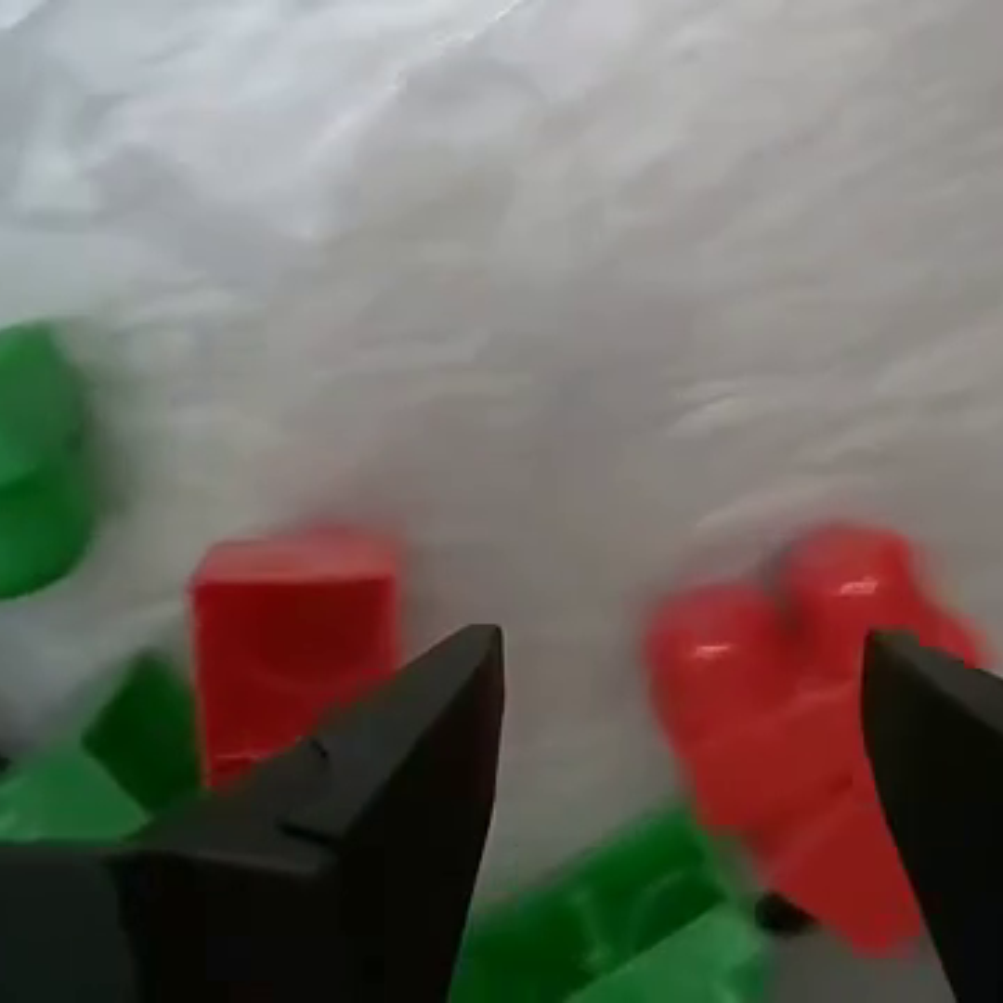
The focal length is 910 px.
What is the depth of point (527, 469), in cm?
18.3
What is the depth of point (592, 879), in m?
0.21
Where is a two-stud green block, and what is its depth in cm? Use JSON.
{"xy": [82, 792], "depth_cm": 15.5}
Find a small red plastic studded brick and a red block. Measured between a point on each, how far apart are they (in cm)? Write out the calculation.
Small red plastic studded brick: pixel (750, 656), depth ≈ 17.5 cm
Red block: pixel (293, 594), depth ≈ 15.0 cm
Difference in the image plane ≈ 8.2 cm
Depth difference = 17.5 − 15.0 = 2.5 cm
Straight-line distance = √(difference in the image plane² + depth difference²) = √(8.2² + 2.5²) = 8.6 cm
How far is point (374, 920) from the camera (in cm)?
6.4
